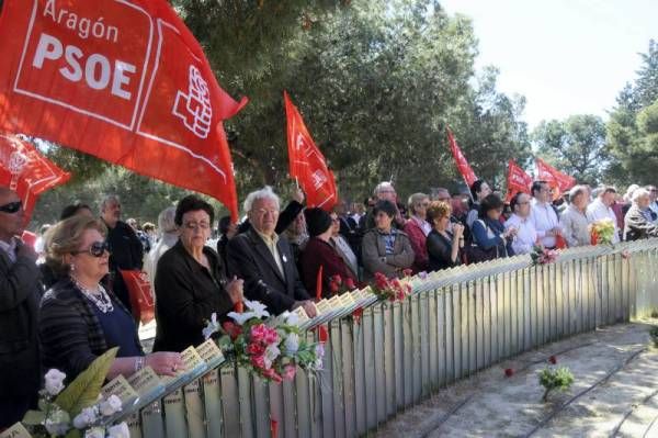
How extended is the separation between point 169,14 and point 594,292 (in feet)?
26.2

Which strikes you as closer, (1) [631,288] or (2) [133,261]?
(2) [133,261]

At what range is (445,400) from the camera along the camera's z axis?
641cm

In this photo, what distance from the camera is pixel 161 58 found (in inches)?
128

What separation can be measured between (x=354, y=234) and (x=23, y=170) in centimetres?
468

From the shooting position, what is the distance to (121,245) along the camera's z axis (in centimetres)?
764

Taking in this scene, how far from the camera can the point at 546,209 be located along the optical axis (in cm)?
940

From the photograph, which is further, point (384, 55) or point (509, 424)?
point (384, 55)

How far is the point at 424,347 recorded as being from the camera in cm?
639

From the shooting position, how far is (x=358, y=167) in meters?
21.9

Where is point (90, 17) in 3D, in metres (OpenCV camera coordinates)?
(-1.10, -0.93, 3.07)

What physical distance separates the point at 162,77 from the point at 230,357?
57.4 inches

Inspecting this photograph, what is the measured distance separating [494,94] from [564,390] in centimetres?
3799

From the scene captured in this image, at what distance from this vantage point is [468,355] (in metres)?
7.18

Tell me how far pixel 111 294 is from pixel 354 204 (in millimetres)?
14328

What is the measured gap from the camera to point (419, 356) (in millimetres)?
6328

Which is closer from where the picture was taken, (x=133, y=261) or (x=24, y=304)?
(x=24, y=304)

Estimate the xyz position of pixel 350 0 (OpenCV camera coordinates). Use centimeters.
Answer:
(22, -227, 694)

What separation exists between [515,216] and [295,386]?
5.18 metres

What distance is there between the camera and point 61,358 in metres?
2.99

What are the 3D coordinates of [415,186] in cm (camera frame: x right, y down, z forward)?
(414, -158, 3203)

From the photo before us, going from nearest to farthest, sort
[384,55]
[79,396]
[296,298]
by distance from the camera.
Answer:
[79,396], [296,298], [384,55]

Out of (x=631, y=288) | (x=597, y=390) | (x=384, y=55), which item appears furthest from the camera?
(x=384, y=55)
